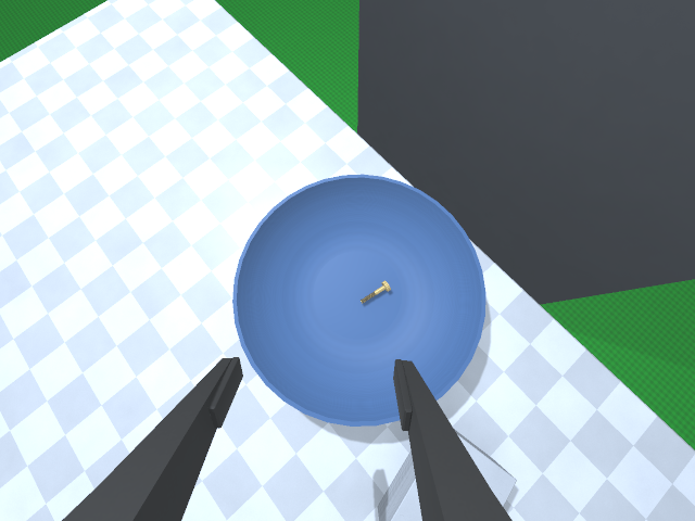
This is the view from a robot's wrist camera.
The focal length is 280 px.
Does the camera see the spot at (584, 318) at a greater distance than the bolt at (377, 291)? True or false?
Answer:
True.
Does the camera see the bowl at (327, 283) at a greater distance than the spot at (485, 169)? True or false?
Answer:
False.
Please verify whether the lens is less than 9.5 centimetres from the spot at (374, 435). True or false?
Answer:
False.
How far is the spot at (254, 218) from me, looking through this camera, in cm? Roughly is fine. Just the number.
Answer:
28
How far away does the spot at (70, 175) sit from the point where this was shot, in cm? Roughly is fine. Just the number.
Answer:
29
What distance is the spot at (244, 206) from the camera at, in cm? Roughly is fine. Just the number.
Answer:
28
